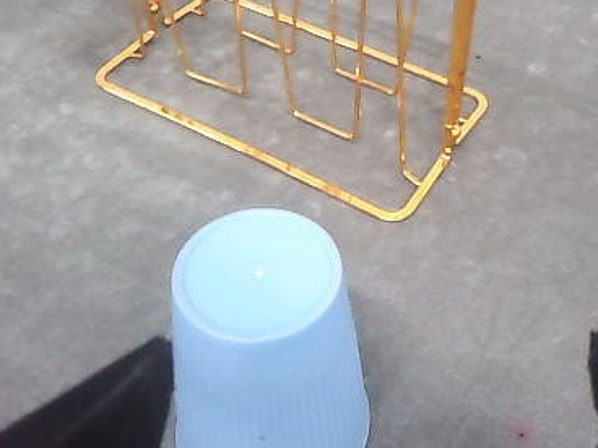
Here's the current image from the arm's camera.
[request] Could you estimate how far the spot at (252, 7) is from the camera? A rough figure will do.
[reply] I'd say 53cm.
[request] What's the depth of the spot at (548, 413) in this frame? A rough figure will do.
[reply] 32cm from the camera.
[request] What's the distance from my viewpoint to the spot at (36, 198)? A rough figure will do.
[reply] The camera is 42cm from the spot at (36, 198).
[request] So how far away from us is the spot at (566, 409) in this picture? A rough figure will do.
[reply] The spot at (566, 409) sits about 32cm away.
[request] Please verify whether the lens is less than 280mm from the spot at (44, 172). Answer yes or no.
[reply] No
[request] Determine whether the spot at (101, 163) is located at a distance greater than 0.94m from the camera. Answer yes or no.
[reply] No
